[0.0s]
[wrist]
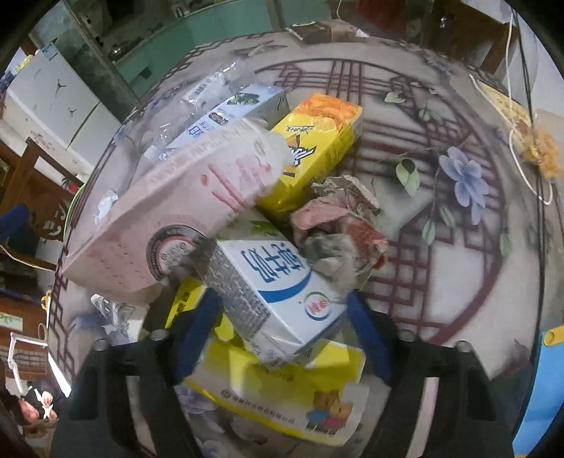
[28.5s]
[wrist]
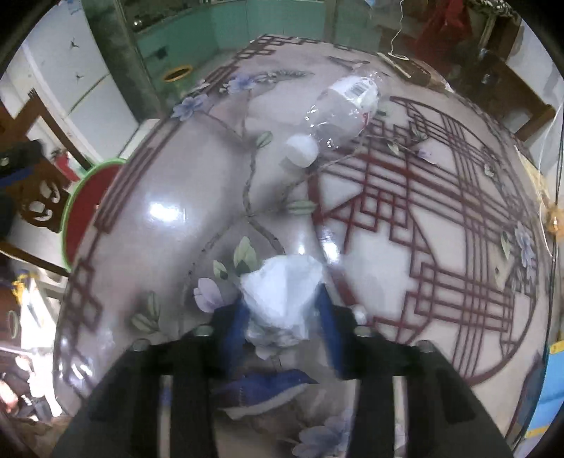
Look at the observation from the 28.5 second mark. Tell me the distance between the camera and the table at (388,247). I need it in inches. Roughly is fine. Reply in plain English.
Somewhere near 7 in.
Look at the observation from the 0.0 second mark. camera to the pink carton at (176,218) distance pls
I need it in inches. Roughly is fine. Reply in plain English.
It's about 4 in away.
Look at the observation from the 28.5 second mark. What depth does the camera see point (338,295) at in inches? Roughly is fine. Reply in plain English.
Roughly 6 in.
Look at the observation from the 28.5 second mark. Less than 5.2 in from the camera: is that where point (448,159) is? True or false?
False.
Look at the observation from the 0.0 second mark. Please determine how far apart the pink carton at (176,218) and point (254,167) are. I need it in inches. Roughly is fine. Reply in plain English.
Around 2 in.
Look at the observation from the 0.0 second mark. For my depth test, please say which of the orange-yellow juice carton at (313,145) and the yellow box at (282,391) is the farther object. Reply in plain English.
Probably the orange-yellow juice carton.
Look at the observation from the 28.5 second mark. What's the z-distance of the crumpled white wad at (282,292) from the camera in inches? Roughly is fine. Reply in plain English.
About 4 in.
